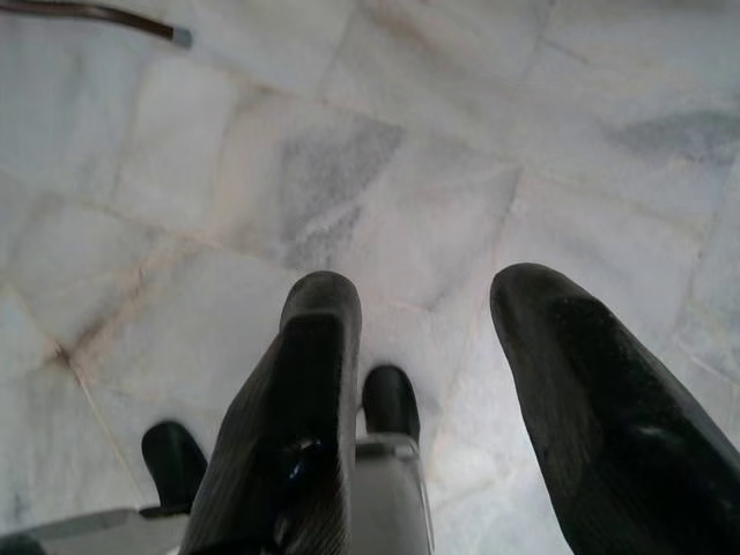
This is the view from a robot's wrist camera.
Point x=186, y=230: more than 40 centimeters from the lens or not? Yep
